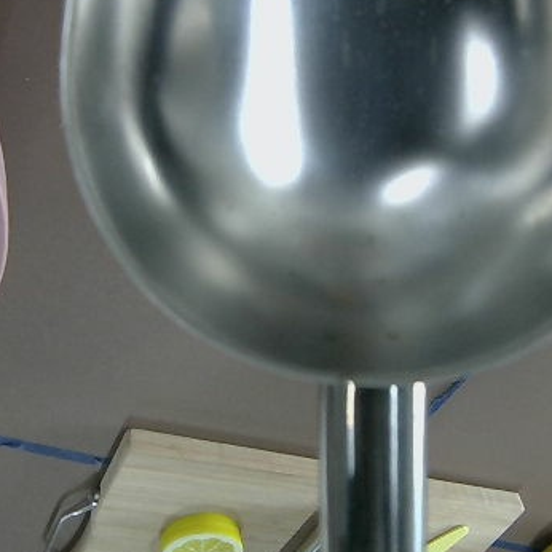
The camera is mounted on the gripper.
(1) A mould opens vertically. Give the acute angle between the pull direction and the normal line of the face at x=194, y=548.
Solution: roughly 4°
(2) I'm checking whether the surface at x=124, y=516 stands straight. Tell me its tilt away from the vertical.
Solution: roughly 89°
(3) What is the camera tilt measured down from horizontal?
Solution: roughly 48°
